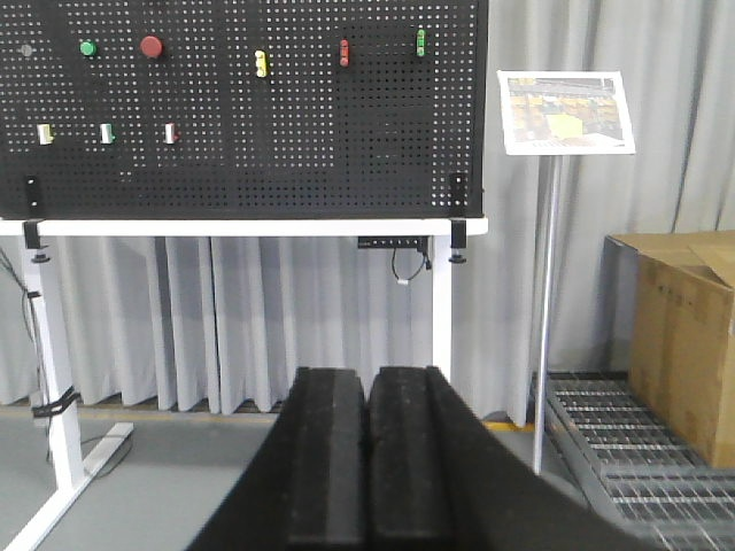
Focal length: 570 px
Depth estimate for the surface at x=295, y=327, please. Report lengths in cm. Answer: about 193.9 centimeters
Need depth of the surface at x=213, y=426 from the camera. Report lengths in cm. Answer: about 196.1 centimeters
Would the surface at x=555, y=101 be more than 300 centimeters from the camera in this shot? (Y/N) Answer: N
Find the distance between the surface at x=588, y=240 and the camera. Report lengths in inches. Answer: about 75.8 inches
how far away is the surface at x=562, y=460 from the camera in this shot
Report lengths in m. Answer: about 1.692 meters
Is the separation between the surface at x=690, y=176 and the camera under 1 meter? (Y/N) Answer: N
